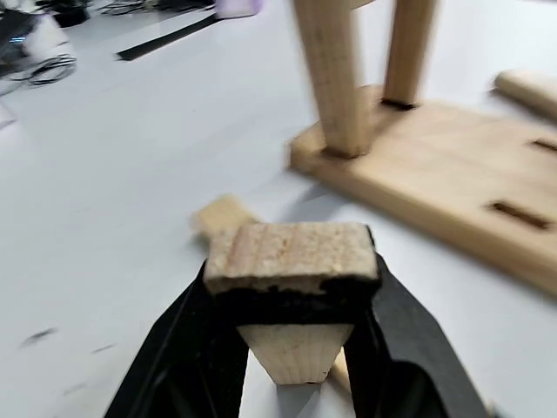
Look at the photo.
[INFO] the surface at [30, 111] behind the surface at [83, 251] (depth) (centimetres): 19.8
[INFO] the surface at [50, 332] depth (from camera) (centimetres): 17.2
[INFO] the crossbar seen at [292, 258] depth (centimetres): 5.7
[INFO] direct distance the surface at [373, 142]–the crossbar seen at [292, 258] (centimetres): 20.5
